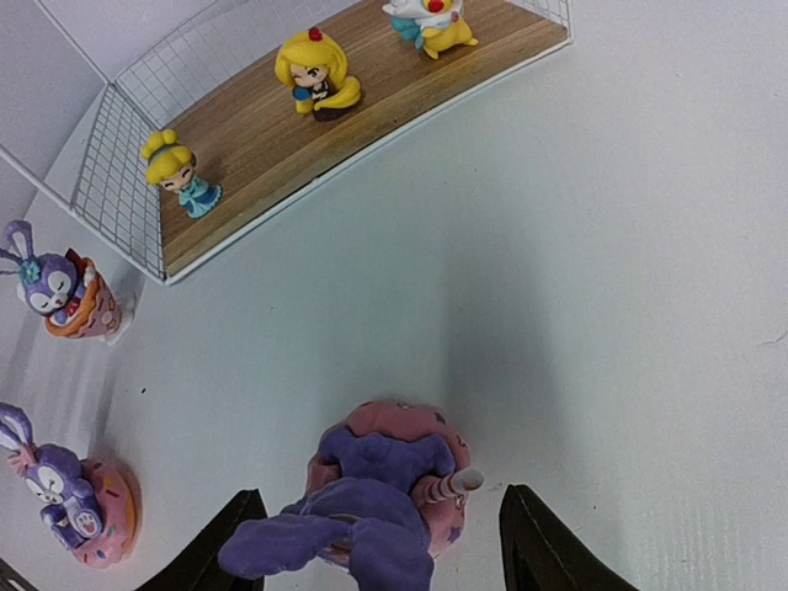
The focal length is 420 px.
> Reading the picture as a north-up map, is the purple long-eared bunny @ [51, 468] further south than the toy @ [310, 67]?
yes
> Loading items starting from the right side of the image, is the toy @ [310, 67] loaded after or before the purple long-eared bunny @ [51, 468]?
before
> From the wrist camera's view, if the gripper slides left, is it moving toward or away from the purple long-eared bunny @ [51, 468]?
toward
